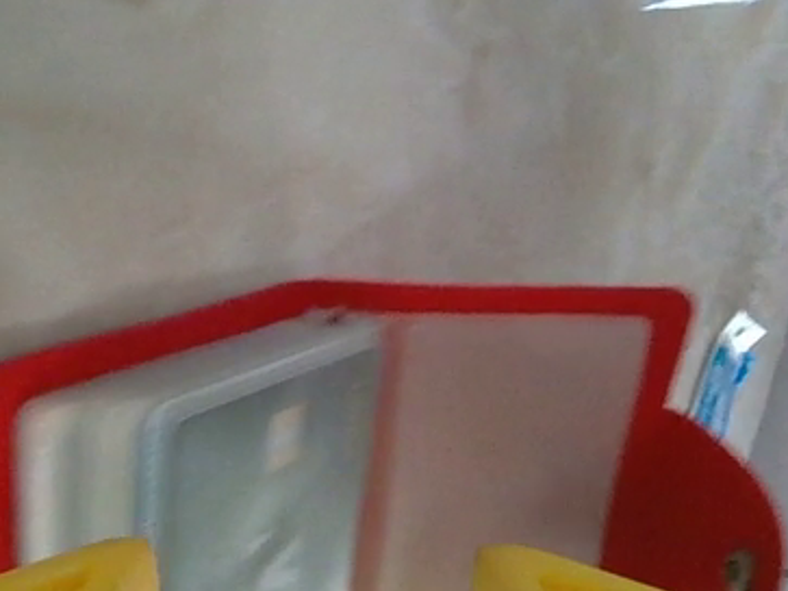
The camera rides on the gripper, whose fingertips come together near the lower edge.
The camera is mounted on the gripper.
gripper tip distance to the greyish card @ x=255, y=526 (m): 0.057
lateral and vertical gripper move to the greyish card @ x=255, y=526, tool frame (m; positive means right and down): [-0.010, 0.033]
